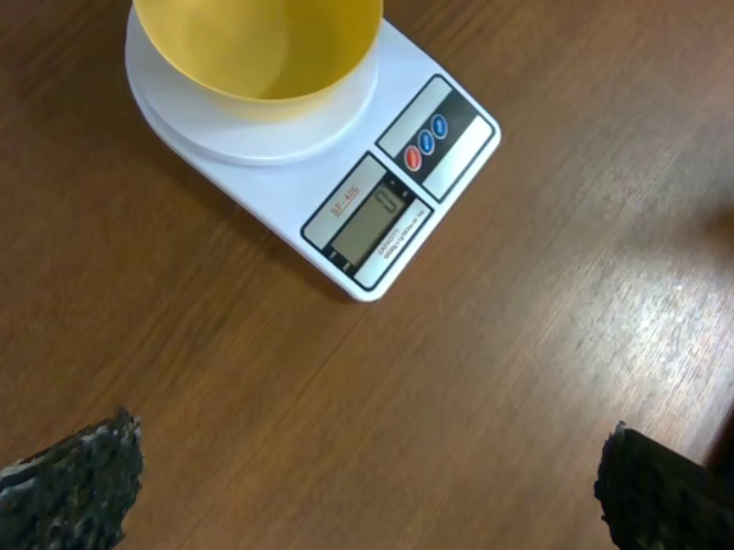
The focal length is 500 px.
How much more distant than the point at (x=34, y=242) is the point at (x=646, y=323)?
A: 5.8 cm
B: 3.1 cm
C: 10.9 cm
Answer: A
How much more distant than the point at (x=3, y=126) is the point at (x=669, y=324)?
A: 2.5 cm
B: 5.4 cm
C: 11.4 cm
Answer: B
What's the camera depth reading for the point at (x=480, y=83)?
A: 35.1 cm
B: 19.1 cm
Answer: A
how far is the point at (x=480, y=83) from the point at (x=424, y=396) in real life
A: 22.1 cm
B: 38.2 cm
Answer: A
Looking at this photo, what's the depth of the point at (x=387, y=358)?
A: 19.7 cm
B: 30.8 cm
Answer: B
